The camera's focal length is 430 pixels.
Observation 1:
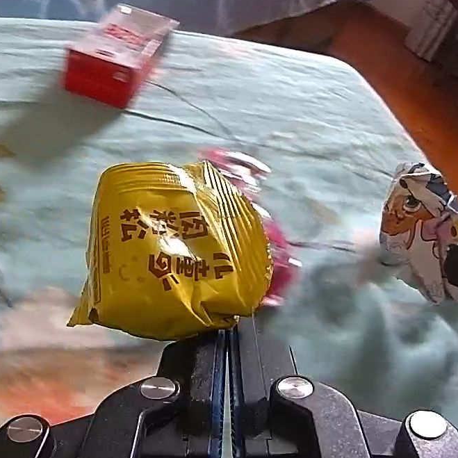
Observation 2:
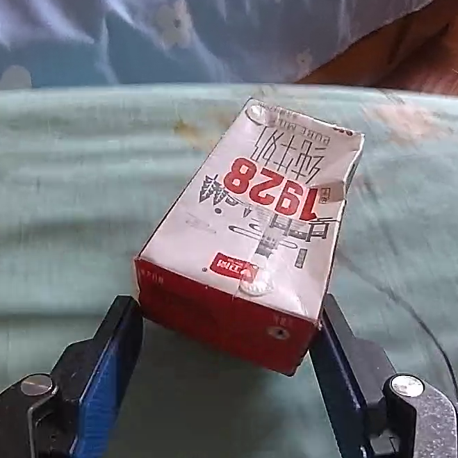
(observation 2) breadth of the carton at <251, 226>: 46 millimetres
